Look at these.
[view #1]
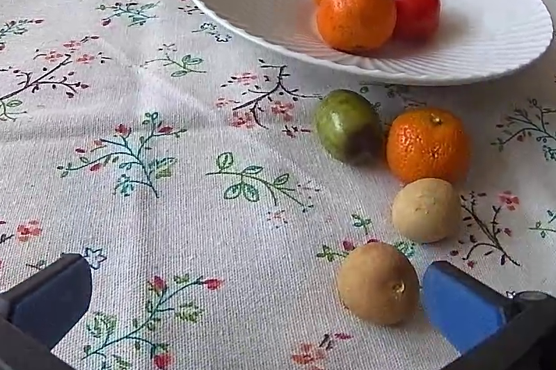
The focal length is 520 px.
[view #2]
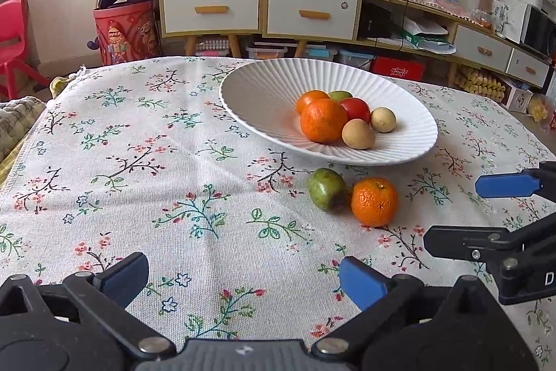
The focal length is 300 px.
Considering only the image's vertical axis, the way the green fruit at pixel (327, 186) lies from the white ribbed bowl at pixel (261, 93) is down.
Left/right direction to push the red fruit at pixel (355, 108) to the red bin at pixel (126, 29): left.
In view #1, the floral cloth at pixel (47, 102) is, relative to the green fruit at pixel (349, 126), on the left.
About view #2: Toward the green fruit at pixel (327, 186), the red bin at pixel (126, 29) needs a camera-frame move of 51.4 cm to the right, 61.0 cm down and 78.8 cm back.
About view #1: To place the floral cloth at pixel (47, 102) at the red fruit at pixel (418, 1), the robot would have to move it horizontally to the right in the image.
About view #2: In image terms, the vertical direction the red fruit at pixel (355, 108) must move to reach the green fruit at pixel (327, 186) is down.
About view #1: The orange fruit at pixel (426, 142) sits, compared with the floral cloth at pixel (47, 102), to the right in the photo.
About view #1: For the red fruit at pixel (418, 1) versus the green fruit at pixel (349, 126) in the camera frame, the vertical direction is up.
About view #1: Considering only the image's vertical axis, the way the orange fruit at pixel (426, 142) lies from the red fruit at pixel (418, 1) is down.
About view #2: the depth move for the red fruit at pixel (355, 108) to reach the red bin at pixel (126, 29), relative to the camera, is farther
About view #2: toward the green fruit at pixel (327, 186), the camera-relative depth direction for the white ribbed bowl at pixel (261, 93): closer
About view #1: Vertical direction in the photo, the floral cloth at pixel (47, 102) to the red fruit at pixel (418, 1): up.
